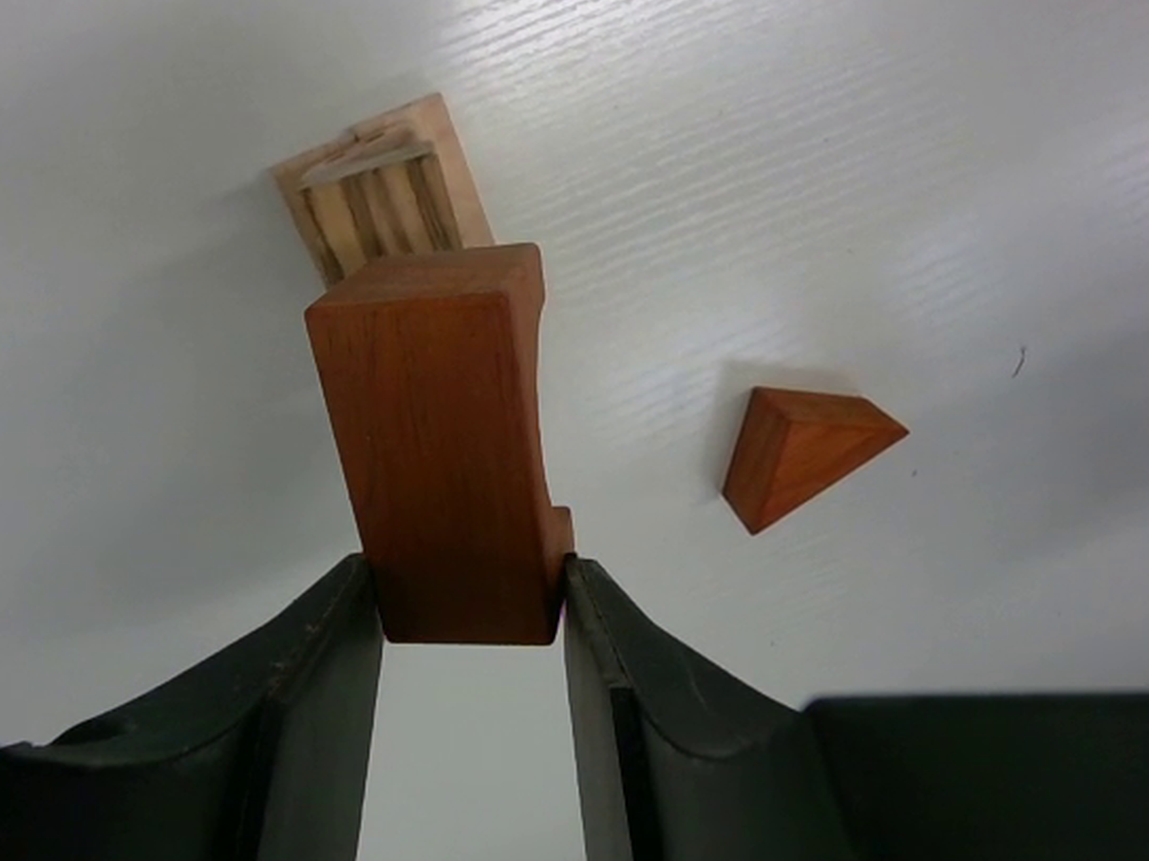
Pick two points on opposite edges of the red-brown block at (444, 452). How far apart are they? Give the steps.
Actual span ≈ 3.0 cm
Opposite edges: (342, 465), (540, 441)
Span in pixels = √((540 − 342)² + (465 − 441)²) = 199 px
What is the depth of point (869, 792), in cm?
3.2
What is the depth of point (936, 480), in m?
0.30
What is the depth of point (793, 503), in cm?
26.4
